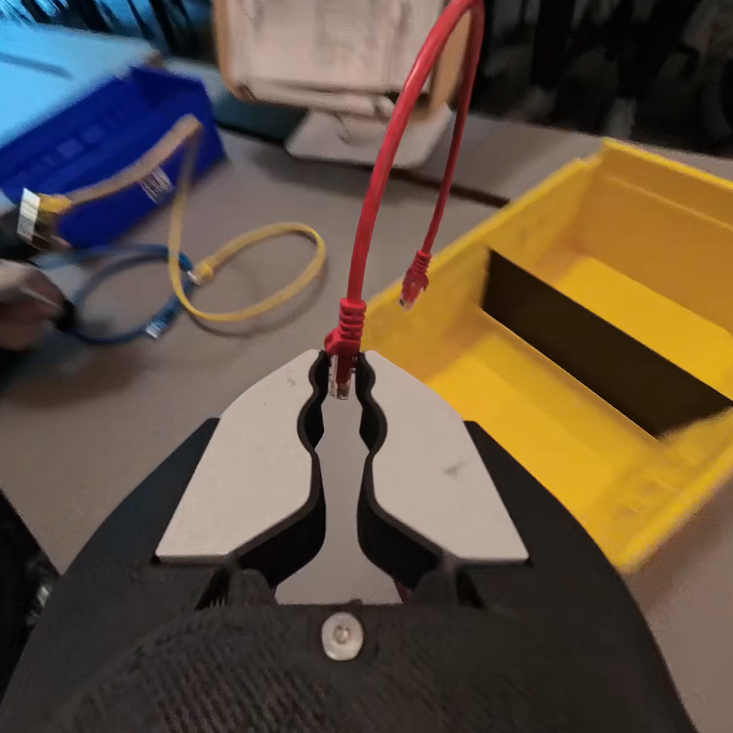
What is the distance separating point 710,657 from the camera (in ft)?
0.784

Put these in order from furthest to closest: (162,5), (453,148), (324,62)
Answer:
1. (162,5)
2. (324,62)
3. (453,148)

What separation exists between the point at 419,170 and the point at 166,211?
0.382m

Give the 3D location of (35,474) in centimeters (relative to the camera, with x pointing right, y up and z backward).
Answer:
(-33.8, -11.0, -34.5)

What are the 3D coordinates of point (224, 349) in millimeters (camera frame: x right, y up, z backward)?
(-161, 19, -401)

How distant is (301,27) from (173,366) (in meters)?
0.417

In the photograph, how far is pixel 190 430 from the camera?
1.159ft

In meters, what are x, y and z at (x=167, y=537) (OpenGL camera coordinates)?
(-0.036, -0.031, -0.063)

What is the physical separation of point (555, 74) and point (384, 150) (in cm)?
223.1

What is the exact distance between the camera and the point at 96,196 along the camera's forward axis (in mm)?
319

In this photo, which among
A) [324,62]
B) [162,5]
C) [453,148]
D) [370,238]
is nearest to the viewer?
[370,238]

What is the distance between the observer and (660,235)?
347 mm

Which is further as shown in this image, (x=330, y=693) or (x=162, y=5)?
(x=162, y=5)

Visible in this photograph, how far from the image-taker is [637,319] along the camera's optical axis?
36.4 cm

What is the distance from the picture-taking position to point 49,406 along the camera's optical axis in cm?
38.5

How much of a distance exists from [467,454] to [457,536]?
0.022m

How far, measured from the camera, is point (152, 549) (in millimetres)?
61

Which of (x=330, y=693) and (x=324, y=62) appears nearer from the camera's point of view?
(x=330, y=693)

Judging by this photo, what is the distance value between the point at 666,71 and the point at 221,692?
2.609m

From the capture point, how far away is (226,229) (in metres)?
0.512

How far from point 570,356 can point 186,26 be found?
4.108 m

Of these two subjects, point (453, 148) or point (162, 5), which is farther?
point (162, 5)

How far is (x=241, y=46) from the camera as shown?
0.475m
